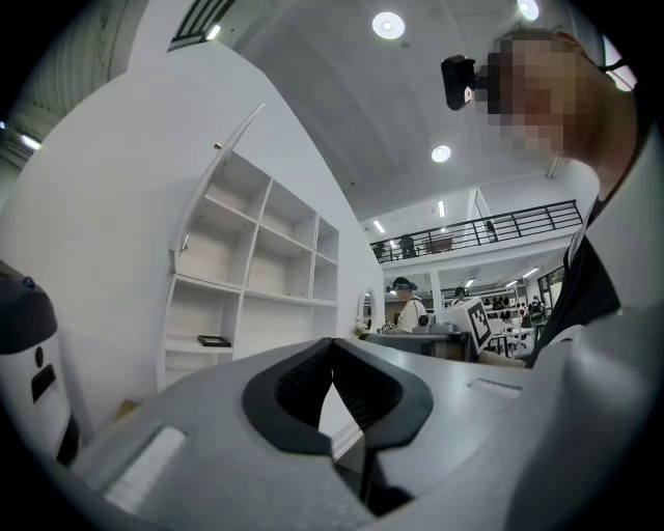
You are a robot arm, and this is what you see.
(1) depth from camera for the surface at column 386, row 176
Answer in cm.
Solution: 529.3 centimeters
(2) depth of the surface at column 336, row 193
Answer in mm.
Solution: 2040 millimeters
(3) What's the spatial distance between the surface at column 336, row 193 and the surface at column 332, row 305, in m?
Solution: 1.580 meters
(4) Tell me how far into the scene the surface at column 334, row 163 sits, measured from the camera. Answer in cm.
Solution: 499.1 centimeters
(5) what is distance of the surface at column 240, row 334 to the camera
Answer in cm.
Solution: 77.2 centimeters
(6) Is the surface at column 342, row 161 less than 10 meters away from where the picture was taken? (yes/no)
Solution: yes
